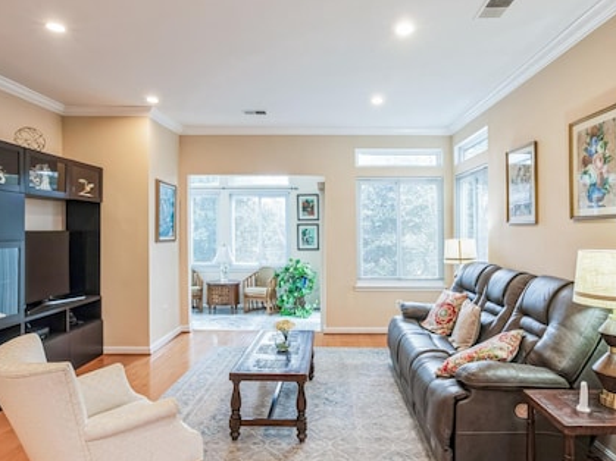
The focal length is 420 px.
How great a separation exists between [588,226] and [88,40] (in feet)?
12.6

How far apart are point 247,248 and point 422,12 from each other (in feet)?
21.6

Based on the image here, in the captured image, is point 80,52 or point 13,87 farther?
point 13,87

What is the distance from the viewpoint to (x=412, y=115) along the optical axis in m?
5.27

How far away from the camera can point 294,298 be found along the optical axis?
25.8ft

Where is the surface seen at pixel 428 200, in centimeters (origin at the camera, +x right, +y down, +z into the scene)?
(175, -44, 602)

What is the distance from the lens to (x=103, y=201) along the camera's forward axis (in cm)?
505

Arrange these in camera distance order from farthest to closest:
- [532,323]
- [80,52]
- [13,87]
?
[13,87], [80,52], [532,323]

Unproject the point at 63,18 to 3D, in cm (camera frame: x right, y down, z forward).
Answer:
(-163, -142, 290)

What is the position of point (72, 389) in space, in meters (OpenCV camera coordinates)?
(-1.01, 0.69, 1.83)

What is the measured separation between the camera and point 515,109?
13.0 feet

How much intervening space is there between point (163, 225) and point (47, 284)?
1492mm

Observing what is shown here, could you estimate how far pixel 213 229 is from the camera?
8768 millimetres

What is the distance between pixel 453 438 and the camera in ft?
7.75

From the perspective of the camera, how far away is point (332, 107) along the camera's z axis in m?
4.97

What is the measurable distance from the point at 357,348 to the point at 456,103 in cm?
314

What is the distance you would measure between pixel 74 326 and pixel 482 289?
4275mm

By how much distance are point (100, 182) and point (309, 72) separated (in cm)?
281

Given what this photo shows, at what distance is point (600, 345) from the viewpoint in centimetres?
243

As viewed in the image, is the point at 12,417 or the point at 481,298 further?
the point at 481,298

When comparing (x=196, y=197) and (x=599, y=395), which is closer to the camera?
(x=599, y=395)

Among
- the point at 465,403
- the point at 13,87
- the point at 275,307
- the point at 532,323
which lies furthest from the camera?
the point at 275,307

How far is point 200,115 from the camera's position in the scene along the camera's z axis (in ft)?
17.5
